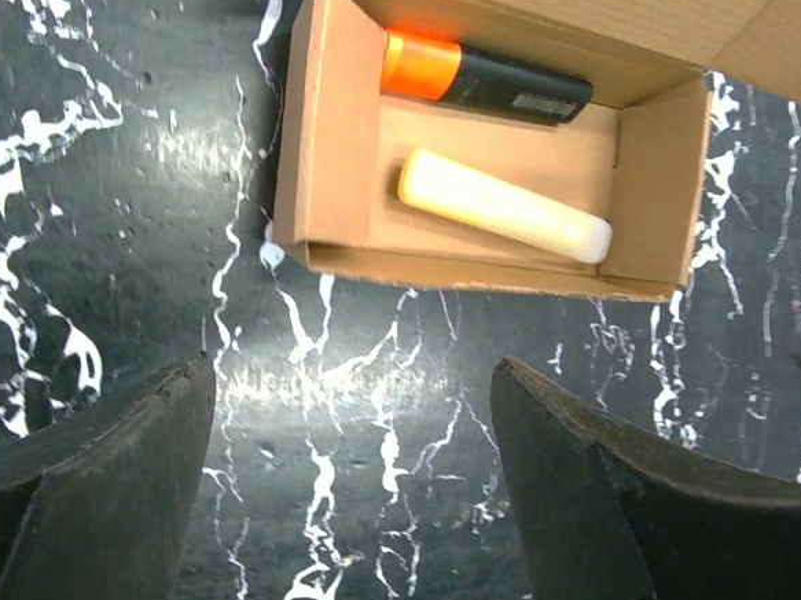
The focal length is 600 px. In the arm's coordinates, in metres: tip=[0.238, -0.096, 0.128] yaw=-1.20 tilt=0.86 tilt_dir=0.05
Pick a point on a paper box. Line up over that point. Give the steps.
Paper box: pixel (631, 24)
Going straight down, the gripper lands at: (262, 320)
Gap right in the picture ≈ 0.136 m
Gap up in the picture ≈ 0.121 m
Picture right, in the arm's axes = (cos(yaw), sin(yaw)) = (cos(-1.20), sin(-1.20)) = (0.362, -0.932)
Picture up, in the arm's axes = (-sin(yaw), cos(yaw)) = (0.932, 0.362)
Move = gap right · picture right + gap up · picture up = 0.136 · (0.362, -0.932) + 0.121 · (0.932, 0.362) = (0.162, -0.083) m
Goal = tip + move = (0.238, -0.096) + (0.162, -0.083) = (0.400, -0.179) m
Length of the move = √(0.162² + (-0.083)²) = 0.182 m
Lined up to begin with (within 0.02 m)? 0.182 ≥ 0.02, so no
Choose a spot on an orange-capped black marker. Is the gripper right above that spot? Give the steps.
Orange-capped black marker: pixel (445, 72)
Going straight down, the gripper lands at: (262, 320)
Gap right in the picture ≈ 0.072 m
Gap up in the picture ≈ 0.105 m
Picture right, in the arm's axes = (cos(yaw), sin(yaw)) = (cos(-1.20), sin(-1.20)) = (0.362, -0.932)
Picture up, in the arm's axes = (-sin(yaw), cos(yaw)) = (0.932, 0.362)
Move = gap right · picture right + gap up · picture up = 0.072 · (0.362, -0.932) + 0.105 · (0.932, 0.362) = (0.124, -0.029) m
Goal = tip + move = (0.238, -0.096) + (0.124, -0.029) = (0.362, -0.125) m
Length of the move = √(0.124² + (-0.029)²) = 0.127 m
Lined up (within 0.02 m)? 0.127 ≥ 0.02, so no
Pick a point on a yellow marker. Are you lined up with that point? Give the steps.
Yellow marker: pixel (445, 188)
Going straight down, the gripper lands at: (262, 320)
Gap right in the picture ≈ 0.075 m
Gap up in the picture ≈ 0.057 m
Picture right, in the arm's axes = (cos(yaw), sin(yaw)) = (cos(-1.20), sin(-1.20)) = (0.362, -0.932)
Picture up, in the arm's axes = (-sin(yaw), cos(yaw)) = (0.932, 0.362)
Move = gap right · picture right + gap up · picture up = 0.075 · (0.362, -0.932) + 0.057 · (0.932, 0.362) = (0.080, -0.049) m
Goal = tip + move = (0.238, -0.096) + (0.080, -0.049) = (0.318, -0.145) m
Length of the move = √(0.080² + (-0.049)²) = 0.094 m
Lined up (within 0.02 m)? 0.094 ≥ 0.02, so no
